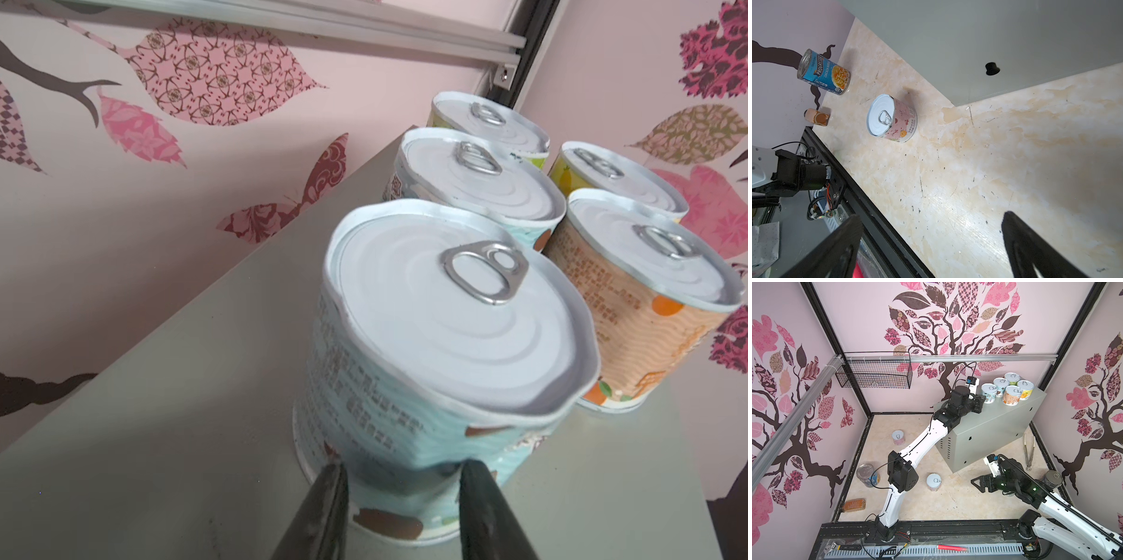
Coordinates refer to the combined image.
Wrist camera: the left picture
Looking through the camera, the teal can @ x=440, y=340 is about 9.2 cm away.
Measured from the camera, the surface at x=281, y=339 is 15.5 cm away.
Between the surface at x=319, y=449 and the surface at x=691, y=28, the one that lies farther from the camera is the surface at x=691, y=28.
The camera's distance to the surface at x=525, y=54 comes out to 50.2 cm.
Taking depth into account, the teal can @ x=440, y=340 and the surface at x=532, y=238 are 7.8 cm apart.
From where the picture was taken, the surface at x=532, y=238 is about 14.9 cm away.
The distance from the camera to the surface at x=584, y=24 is 46.1 cm.
